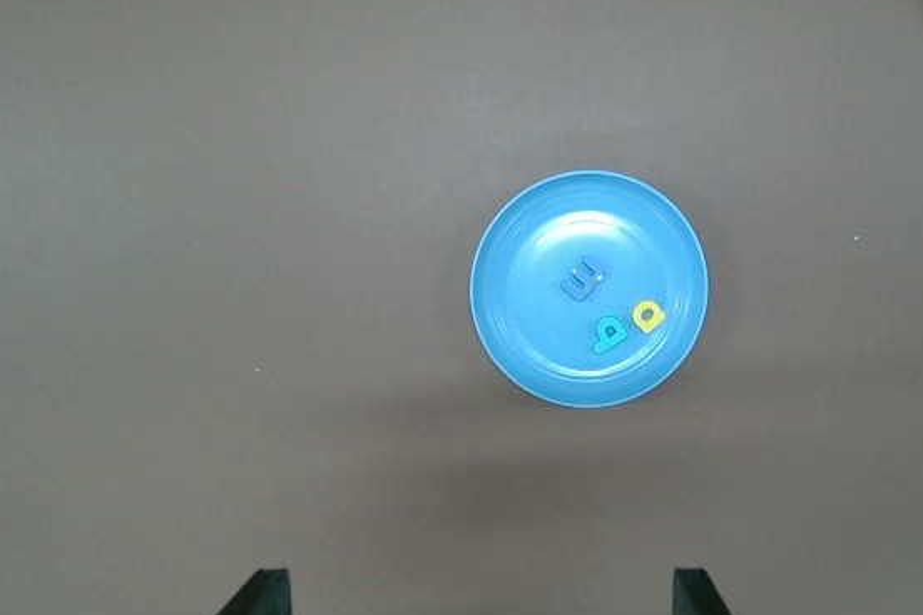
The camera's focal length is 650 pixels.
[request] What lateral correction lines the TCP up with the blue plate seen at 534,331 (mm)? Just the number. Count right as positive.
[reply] +17
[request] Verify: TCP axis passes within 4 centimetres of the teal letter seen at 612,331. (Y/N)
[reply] N.
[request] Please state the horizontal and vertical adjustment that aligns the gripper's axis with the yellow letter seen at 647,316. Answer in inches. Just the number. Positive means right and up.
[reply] (+4.5, +1.8)
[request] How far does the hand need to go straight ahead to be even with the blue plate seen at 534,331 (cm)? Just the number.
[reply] 40.2
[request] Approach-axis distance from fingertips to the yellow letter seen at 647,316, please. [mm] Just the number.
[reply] 397
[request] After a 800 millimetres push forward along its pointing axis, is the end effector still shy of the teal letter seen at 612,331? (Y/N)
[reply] N.
